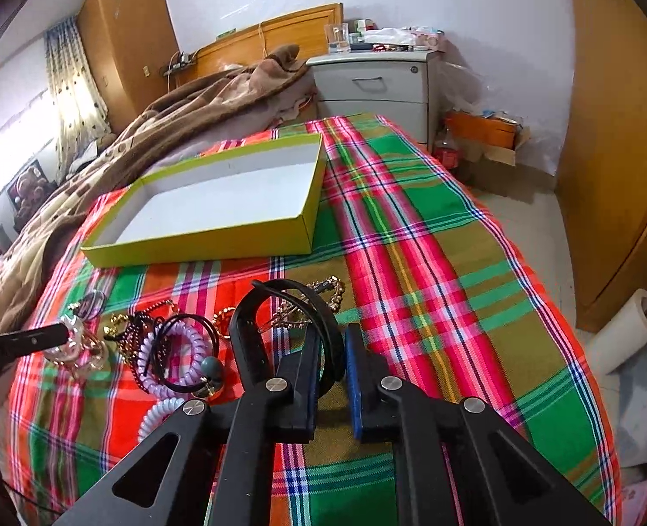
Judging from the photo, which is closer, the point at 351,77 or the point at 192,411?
the point at 192,411

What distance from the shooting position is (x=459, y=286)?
0.493 feet

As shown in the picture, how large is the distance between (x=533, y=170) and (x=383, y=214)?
129.3cm

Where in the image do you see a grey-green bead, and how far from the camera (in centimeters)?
[212,367], 13.3 centimeters

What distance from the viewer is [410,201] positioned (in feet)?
0.69

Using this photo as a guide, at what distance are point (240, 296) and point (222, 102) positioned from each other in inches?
42.96

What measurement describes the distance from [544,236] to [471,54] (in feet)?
2.71

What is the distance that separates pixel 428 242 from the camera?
7.08 inches

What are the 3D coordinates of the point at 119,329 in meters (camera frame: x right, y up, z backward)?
(-0.173, -0.056, -0.174)

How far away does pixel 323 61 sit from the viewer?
2.293 feet

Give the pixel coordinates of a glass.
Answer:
(337,39)

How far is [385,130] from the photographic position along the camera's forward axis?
0.32 metres

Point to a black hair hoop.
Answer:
[297, 317]

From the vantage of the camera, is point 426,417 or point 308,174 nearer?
point 426,417

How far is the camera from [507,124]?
29.48 inches

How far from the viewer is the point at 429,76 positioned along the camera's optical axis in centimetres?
63.3

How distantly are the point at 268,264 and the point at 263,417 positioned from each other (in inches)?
5.42

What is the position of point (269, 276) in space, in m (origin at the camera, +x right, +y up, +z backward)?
(-0.037, -0.009, -0.183)

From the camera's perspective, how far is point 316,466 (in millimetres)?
99

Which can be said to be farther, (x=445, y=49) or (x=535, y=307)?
(x=445, y=49)
